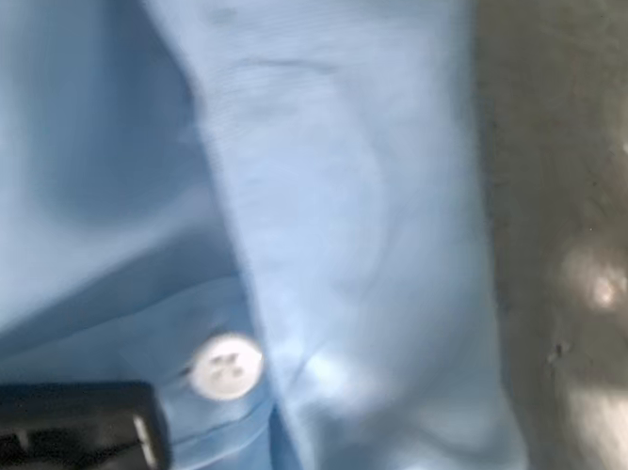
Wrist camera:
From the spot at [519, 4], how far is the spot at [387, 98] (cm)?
Around 2.2 centimetres
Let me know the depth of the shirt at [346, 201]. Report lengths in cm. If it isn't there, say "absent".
Around 9.4 centimetres
